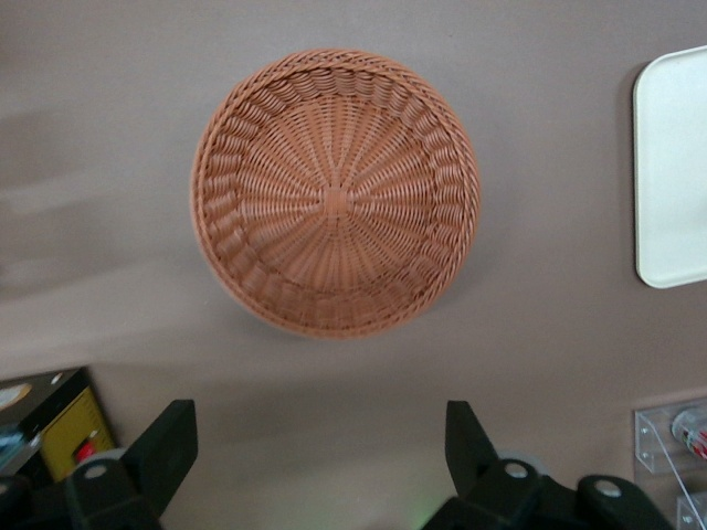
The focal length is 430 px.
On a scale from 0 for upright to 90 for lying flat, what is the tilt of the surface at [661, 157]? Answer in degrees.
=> 89
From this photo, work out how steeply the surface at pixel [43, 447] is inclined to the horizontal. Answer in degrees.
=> 90
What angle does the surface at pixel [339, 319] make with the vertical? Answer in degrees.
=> 29
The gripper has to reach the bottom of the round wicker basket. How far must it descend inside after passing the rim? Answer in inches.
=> 1.9
